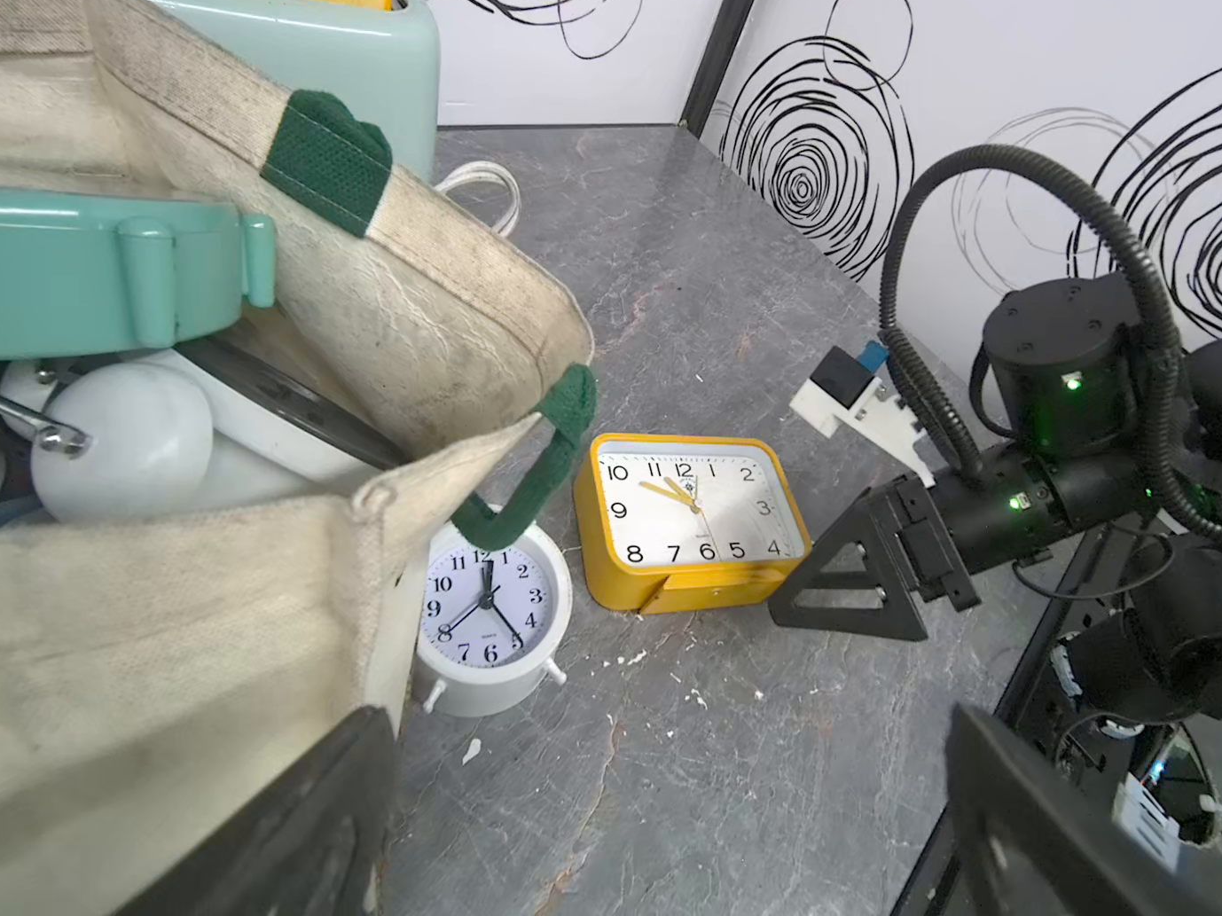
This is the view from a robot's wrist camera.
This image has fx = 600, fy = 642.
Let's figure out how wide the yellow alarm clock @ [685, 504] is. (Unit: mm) Around 156 mm, I'd say.
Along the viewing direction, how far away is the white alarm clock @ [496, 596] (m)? Maybe 0.310 m.
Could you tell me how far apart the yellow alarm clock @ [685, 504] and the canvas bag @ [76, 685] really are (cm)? They're about 31.8 cm apart.
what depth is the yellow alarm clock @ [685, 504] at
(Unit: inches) 15.7 in from the camera.
